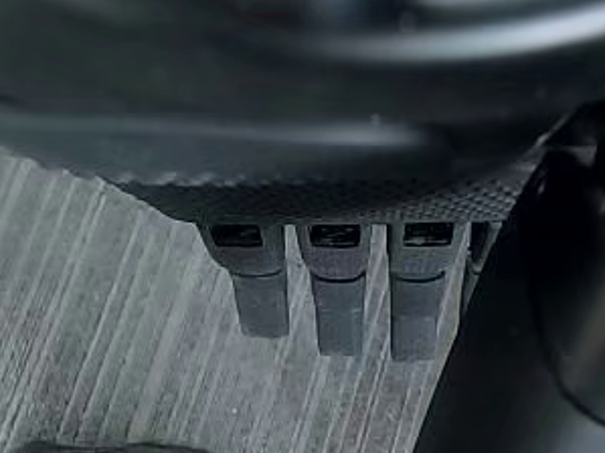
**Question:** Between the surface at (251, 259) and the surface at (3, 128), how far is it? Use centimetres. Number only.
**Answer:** 7.9

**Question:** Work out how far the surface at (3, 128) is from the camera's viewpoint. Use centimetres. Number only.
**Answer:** 6.6

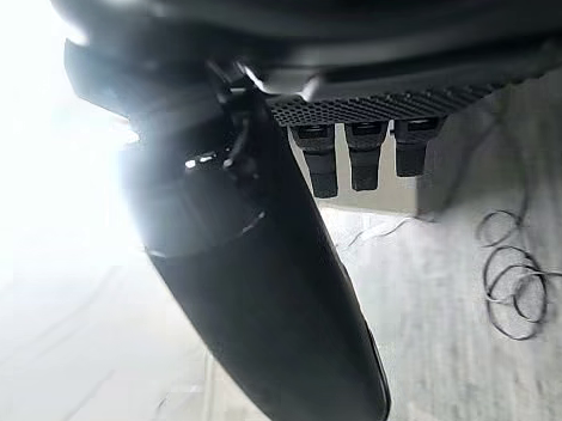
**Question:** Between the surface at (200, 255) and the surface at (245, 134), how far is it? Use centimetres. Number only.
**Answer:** 2.4

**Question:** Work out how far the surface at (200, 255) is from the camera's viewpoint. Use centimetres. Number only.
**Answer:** 6.8

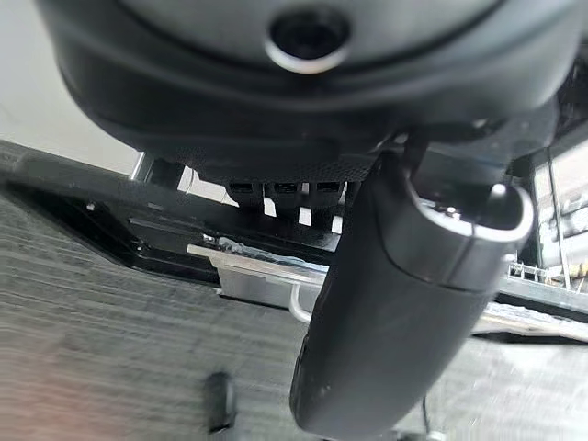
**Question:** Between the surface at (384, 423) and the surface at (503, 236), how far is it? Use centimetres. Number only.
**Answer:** 6.3

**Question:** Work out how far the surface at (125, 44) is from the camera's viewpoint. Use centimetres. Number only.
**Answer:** 4.3

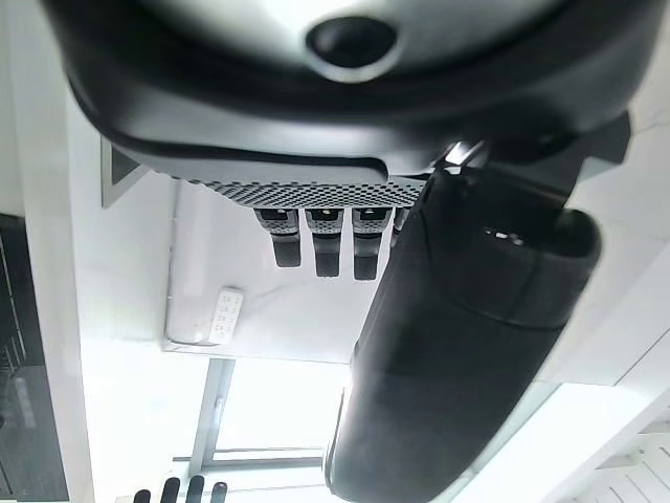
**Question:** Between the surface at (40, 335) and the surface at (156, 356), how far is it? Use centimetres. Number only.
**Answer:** 57.4

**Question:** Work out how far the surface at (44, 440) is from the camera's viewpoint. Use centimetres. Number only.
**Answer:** 46.3

